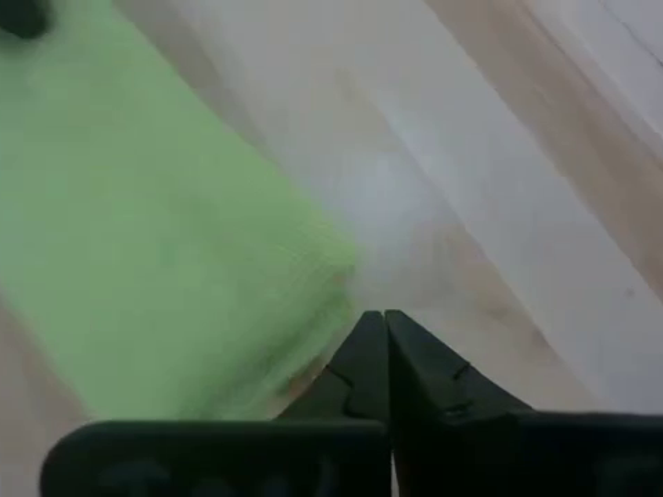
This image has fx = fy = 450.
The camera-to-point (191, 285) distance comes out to 14.5 cm.
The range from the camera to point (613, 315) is 15.8 cm.
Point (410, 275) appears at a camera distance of 15.8 cm.
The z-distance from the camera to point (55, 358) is 14.2 cm.
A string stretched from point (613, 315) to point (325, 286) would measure 10.3 cm.
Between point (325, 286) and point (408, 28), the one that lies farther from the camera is point (408, 28).
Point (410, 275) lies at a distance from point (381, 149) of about 4.8 cm.
